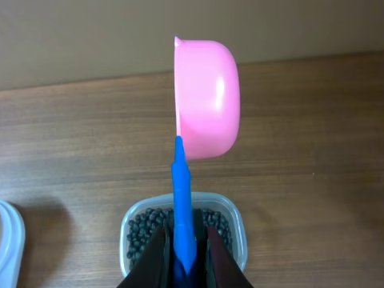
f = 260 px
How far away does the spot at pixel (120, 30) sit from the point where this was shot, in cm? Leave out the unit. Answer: 45.4
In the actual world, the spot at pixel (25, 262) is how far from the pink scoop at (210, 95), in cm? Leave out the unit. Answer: 42.8
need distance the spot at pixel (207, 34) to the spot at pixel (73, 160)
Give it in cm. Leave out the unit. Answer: 33.8
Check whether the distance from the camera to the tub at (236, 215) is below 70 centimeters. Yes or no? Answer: yes
